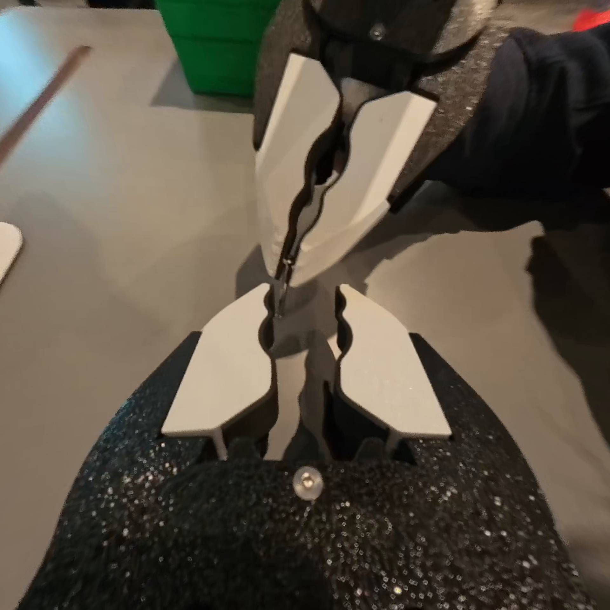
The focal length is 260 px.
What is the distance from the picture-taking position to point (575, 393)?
15.9 cm

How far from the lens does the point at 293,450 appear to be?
140 millimetres

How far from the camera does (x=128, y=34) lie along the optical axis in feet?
1.281

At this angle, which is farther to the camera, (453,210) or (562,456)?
(453,210)

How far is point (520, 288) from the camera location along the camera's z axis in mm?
194

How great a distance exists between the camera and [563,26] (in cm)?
175.5

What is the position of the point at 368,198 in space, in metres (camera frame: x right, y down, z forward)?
(0.026, -0.044, 0.106)

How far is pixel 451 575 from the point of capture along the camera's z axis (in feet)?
0.129

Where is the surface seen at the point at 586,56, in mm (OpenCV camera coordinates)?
(186, -165, 169)

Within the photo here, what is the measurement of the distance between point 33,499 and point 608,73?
1.369 ft

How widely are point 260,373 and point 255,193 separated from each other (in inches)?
8.00

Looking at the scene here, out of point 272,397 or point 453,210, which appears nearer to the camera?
point 272,397

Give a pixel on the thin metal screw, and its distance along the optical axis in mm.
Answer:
(281, 298), 145 mm

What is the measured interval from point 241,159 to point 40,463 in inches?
10.67

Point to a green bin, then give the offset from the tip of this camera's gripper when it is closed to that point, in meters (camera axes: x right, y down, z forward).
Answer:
[218, 49], offset (-0.093, -0.262, 0.128)

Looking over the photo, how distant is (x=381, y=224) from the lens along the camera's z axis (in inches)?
8.74

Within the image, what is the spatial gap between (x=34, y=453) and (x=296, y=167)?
0.650ft

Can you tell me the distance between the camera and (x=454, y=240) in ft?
0.709

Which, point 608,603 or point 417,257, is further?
point 417,257
